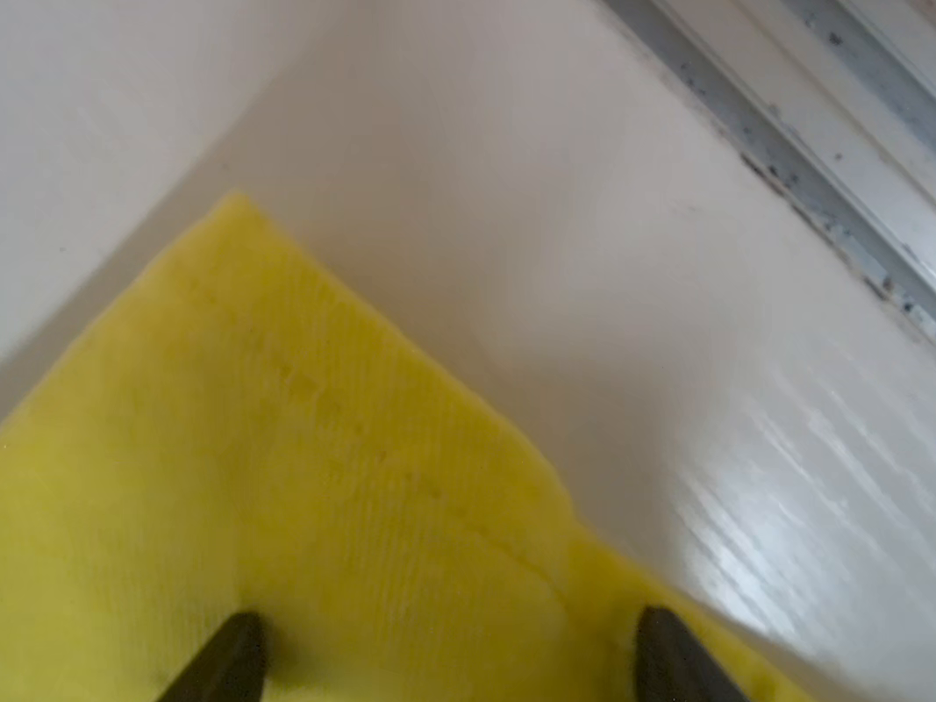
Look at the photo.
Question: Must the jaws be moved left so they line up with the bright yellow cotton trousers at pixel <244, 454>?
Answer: Yes

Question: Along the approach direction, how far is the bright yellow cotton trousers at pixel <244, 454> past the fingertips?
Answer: 1.8 centimetres.

